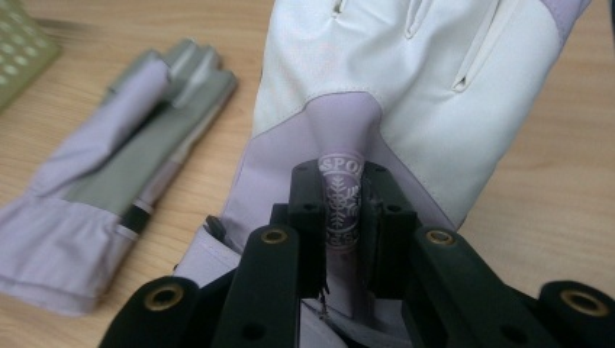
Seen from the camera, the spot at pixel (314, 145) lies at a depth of 0.129 m.
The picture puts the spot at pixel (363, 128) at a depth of 0.114 m.
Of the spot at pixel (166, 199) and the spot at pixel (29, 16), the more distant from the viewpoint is the spot at pixel (29, 16).
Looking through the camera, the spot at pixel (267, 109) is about 0.151 m away.
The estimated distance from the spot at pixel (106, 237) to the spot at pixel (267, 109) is 0.143 m.
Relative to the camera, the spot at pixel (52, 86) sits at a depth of 0.348 m.
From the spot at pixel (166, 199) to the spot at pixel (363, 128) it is 0.187 m.
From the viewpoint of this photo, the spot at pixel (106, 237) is 0.203 m away.
